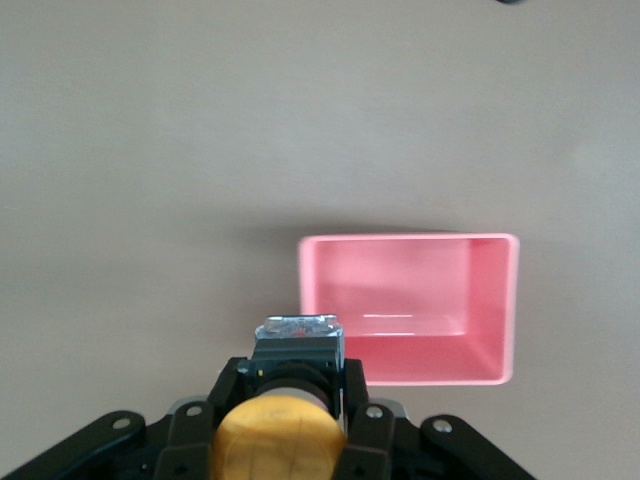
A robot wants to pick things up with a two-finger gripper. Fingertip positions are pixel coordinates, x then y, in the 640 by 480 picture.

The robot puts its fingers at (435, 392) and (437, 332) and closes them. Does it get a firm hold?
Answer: Yes

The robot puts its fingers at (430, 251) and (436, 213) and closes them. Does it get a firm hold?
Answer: Yes

